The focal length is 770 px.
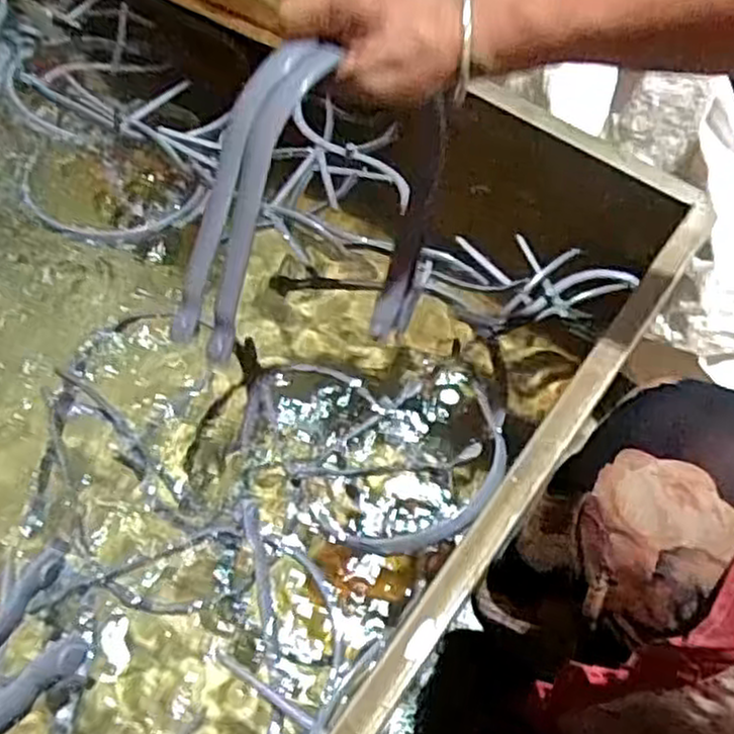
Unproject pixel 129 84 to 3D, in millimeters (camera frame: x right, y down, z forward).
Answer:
(-244, -291, 795)

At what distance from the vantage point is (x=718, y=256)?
0.621 m

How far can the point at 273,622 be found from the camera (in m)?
0.524

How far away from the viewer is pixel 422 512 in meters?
0.561

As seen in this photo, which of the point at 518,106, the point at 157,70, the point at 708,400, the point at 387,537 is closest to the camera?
the point at 708,400

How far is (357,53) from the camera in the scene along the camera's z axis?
42.0 cm

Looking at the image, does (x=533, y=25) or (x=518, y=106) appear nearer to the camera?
(x=533, y=25)

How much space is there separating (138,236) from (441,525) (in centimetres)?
35.8

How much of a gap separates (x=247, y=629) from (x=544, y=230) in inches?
16.85

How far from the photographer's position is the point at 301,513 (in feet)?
1.825

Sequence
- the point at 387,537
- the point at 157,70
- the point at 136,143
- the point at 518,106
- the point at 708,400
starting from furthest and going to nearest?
the point at 157,70, the point at 136,143, the point at 518,106, the point at 387,537, the point at 708,400

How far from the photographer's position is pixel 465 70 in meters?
0.427

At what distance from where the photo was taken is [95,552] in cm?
54.9

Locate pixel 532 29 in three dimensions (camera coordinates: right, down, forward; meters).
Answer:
(0.085, -0.174, 0.398)

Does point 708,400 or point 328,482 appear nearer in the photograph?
point 708,400

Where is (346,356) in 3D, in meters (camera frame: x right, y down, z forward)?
(-0.020, -0.010, 0.739)

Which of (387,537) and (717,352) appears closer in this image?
(387,537)

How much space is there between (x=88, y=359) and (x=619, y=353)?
400 mm

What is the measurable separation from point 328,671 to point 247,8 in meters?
0.598

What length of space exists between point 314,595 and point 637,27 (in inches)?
15.64

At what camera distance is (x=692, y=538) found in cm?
28.7

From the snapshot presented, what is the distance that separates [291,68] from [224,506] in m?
0.303

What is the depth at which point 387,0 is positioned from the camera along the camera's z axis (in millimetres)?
412
